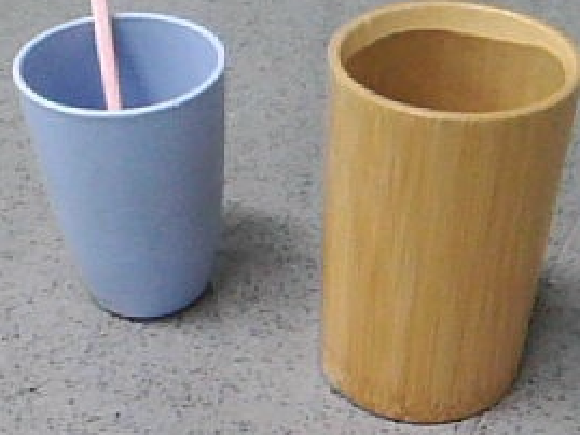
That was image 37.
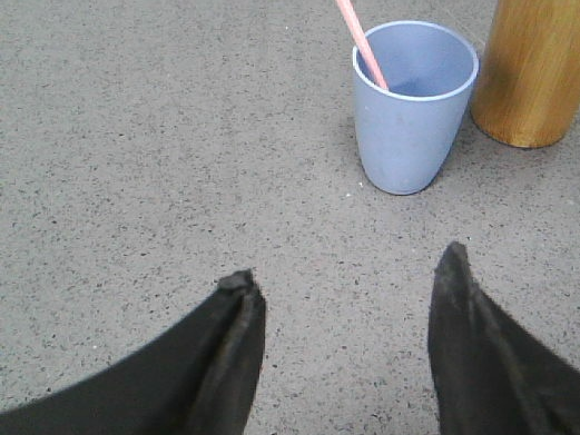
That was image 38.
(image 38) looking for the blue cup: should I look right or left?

right

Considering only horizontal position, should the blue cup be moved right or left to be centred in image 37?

right

